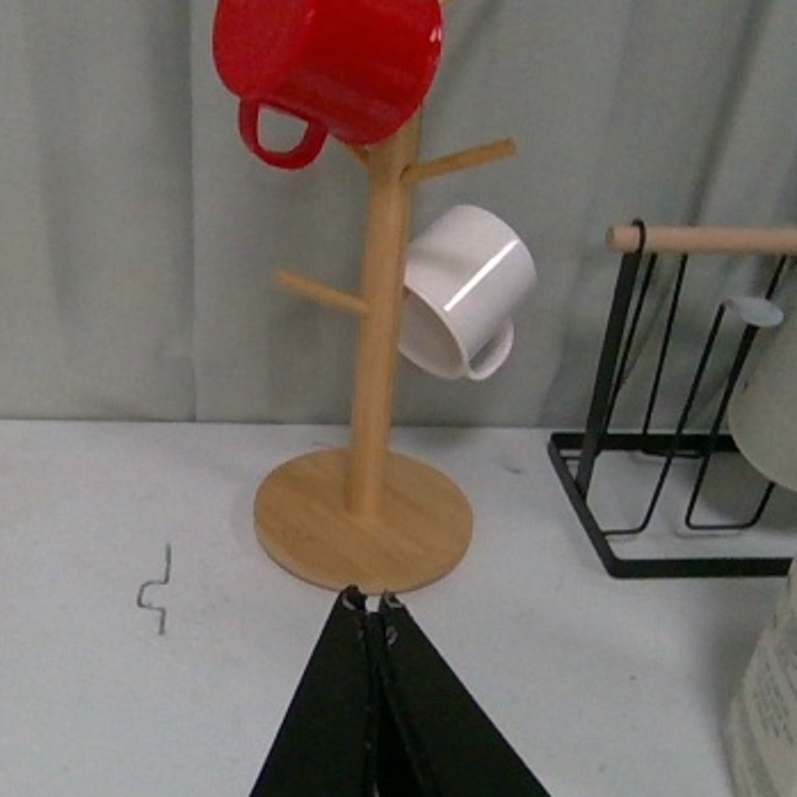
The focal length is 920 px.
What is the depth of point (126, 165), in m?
0.50
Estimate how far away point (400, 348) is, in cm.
51.9
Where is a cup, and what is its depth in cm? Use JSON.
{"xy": [467, 268], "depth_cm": 46.4}
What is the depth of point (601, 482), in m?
0.58
